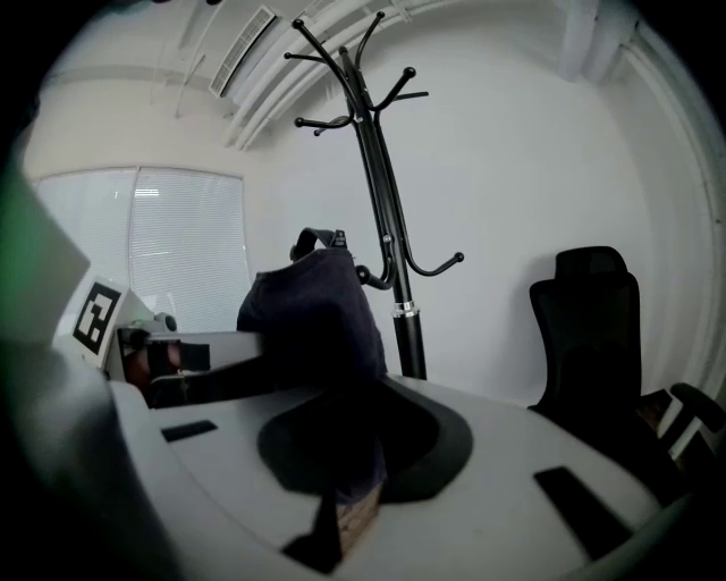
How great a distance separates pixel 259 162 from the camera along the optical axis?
5.064 feet

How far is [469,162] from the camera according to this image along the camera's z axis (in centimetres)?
65.4

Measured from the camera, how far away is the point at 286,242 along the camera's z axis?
4.931 ft

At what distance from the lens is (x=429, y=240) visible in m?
0.834

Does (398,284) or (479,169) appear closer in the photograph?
(398,284)

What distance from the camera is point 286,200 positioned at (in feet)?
4.727

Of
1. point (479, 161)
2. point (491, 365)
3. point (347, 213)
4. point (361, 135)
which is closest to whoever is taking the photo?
point (361, 135)

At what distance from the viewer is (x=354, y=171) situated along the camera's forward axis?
3.382 feet

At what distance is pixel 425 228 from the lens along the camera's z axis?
32.87 inches

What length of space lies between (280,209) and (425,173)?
1.379 m

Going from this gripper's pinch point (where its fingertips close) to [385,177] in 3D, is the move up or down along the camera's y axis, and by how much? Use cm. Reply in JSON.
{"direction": "up", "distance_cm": 24.6}

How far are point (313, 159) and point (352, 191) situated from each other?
22.91 inches

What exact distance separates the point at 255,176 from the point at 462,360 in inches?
99.60

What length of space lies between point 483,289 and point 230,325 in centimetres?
197.5

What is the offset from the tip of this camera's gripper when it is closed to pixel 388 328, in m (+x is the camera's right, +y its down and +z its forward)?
(0.148, 0.200, 0.967)

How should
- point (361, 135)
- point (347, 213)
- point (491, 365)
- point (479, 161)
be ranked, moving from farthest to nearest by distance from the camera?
1. point (347, 213)
2. point (491, 365)
3. point (479, 161)
4. point (361, 135)

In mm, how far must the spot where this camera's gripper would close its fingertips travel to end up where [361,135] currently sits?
371

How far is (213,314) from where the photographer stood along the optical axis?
124.3 centimetres

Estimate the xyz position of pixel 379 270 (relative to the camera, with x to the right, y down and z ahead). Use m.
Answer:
(0.080, -0.113, 1.047)

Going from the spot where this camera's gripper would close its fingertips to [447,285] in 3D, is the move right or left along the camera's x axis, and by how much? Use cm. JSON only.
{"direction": "right", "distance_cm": 41.8}

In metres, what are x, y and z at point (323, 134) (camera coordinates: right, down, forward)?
(-0.359, -1.301, 1.129)

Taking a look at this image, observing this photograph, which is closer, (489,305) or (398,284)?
(398,284)

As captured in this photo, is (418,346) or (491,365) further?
(491,365)

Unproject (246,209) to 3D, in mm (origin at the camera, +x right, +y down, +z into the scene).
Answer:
(-1254, -834, 1483)

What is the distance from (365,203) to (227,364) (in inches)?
43.59

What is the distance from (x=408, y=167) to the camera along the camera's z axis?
818mm

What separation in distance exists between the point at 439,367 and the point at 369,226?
947 mm
